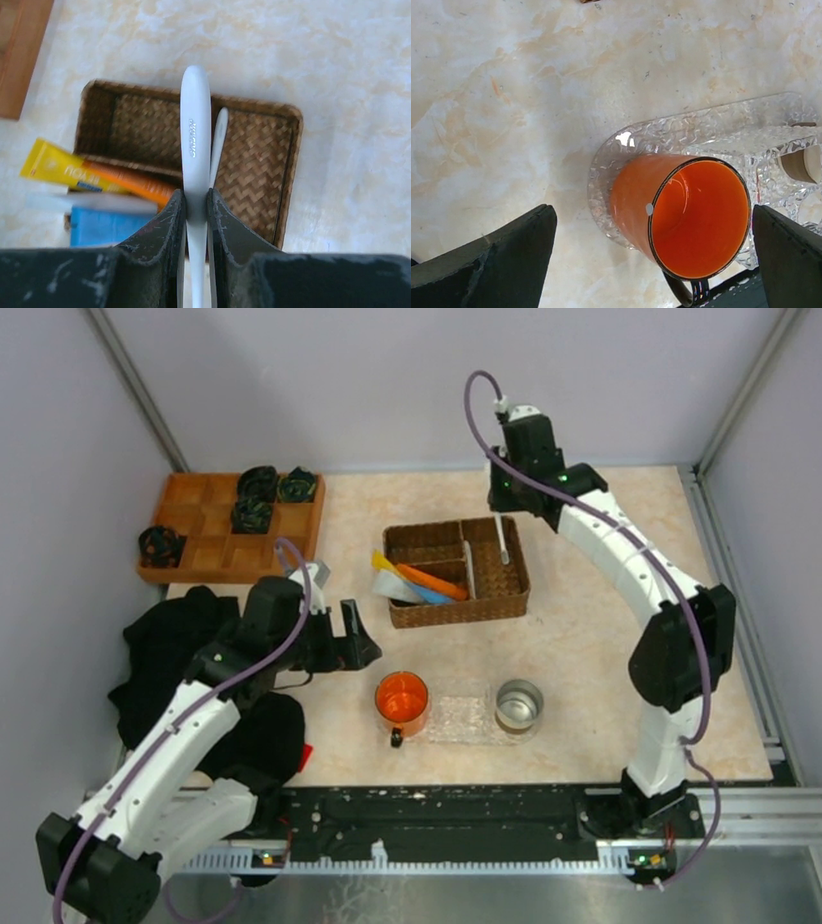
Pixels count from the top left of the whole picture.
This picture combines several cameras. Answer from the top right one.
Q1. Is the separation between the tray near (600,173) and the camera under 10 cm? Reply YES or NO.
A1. NO

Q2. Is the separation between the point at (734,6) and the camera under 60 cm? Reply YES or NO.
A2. YES

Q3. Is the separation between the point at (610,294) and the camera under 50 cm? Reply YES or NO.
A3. YES

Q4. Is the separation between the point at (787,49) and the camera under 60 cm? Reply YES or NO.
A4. YES

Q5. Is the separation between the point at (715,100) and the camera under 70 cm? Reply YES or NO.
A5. YES

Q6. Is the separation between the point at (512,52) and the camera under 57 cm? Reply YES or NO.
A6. YES

